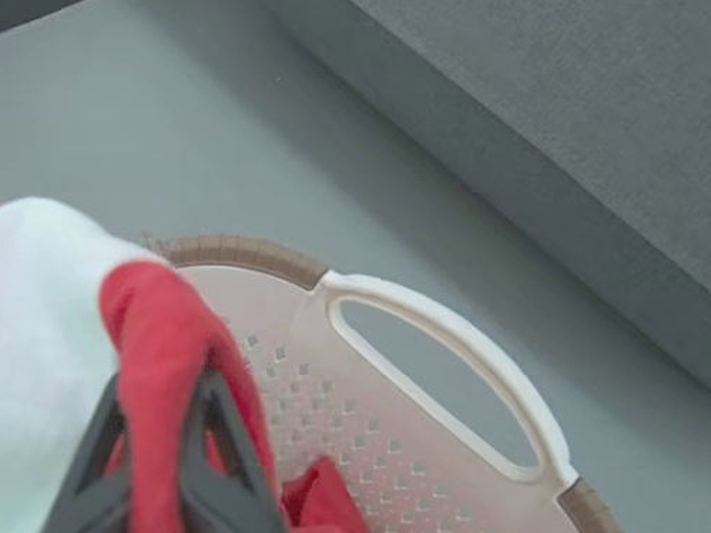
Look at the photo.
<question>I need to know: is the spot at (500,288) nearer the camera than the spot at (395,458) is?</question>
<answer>nope</answer>
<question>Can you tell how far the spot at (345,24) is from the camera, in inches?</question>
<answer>17.5 inches</answer>
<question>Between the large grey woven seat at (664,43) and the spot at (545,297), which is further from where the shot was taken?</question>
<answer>the spot at (545,297)</answer>
